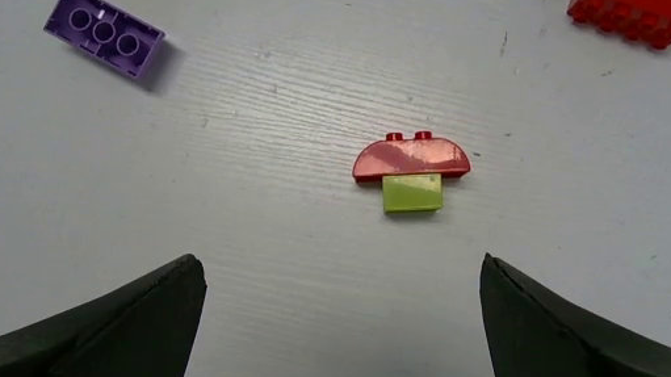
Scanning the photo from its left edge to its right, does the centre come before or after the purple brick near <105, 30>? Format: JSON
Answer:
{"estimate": "after"}
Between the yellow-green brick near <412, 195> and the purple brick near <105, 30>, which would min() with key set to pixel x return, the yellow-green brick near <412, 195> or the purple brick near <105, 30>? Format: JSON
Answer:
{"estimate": "the purple brick"}
